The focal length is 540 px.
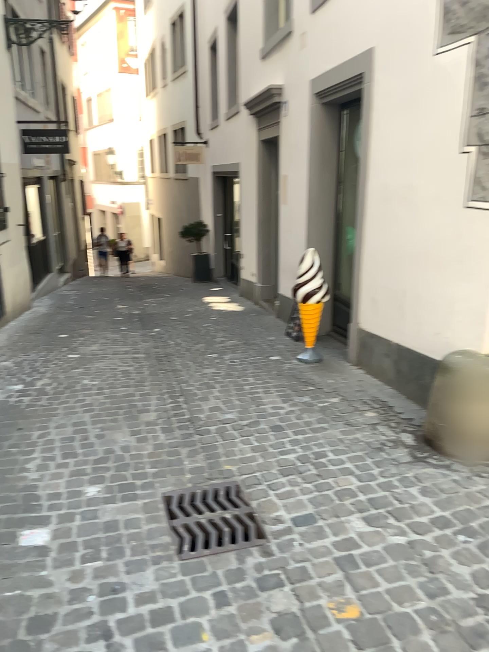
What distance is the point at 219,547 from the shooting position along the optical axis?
85.7 inches

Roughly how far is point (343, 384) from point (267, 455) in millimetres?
1225

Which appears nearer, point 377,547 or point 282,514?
point 377,547

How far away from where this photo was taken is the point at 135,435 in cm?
315

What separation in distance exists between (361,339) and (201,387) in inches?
52.0

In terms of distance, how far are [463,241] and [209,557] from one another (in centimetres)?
201

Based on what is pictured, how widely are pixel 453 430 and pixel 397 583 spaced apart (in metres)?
0.97

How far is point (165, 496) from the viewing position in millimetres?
2535

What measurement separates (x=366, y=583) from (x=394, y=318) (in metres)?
2.07

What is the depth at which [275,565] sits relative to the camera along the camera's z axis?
6.65 feet

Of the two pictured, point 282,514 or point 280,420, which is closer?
point 282,514

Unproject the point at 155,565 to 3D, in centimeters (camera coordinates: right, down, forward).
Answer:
(-34, 91, 206)

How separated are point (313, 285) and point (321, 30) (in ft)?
7.42

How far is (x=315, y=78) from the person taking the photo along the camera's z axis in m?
4.88

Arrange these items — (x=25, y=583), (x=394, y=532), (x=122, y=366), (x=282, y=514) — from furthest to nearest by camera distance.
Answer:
(x=122, y=366), (x=282, y=514), (x=394, y=532), (x=25, y=583)

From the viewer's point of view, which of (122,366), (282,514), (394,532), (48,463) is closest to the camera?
(394,532)

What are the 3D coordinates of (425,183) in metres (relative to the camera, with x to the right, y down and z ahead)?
(1.05, -0.82, 3.18)

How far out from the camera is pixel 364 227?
409 centimetres

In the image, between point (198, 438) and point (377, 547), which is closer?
point (377, 547)

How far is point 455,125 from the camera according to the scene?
285cm

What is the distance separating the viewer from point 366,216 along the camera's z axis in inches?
158

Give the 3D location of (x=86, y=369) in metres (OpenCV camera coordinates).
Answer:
(-1.32, 0.38, 4.50)

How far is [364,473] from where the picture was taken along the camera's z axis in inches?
103
